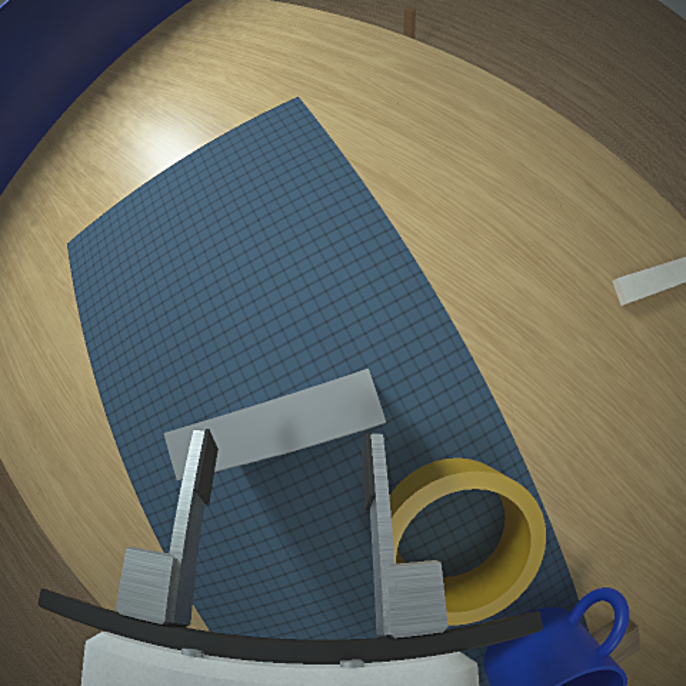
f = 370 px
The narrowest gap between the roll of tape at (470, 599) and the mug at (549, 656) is 2.0 inches.
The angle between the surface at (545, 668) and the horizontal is 90 deg.
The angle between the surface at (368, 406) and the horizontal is 0 deg.
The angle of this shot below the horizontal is 79 deg.
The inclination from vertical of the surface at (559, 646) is 0 deg.
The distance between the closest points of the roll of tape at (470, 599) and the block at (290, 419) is 1.6 inches.
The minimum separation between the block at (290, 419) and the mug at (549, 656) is 7.4 inches.
